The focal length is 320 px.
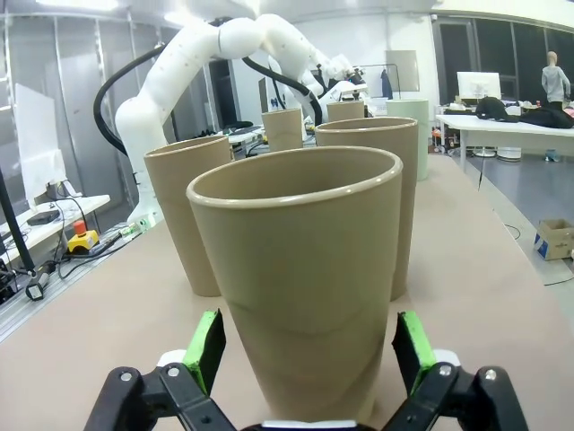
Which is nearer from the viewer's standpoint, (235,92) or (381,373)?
(381,373)

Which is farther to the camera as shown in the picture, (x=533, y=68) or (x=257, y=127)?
(x=533, y=68)

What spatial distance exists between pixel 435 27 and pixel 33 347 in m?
6.835

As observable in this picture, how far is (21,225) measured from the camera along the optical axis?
0.906m

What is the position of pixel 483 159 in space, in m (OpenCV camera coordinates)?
(2.929, -1.003, 4.131)

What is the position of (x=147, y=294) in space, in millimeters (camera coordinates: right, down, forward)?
(-167, 80, 356)

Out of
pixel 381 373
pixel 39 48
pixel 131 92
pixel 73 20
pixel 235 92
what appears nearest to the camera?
pixel 381 373

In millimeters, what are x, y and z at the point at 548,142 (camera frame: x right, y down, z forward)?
(1321, -427, 1212)

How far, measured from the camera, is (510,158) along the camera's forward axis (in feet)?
13.388

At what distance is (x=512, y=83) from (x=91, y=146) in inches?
278.66

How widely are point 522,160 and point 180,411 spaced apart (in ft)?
17.843

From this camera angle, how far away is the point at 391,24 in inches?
199.57

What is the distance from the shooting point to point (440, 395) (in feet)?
0.252

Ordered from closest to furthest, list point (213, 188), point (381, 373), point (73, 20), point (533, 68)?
point (213, 188) < point (381, 373) < point (73, 20) < point (533, 68)

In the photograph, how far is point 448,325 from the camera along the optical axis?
236 millimetres

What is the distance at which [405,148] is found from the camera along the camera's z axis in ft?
0.751

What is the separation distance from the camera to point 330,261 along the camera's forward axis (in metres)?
0.100

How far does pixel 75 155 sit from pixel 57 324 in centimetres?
382.2

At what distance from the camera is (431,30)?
4887 millimetres

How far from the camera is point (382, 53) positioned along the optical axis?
17.572ft

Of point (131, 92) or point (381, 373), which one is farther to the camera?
point (131, 92)

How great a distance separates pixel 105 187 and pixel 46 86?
1550 mm

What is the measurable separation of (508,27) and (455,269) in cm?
676.8
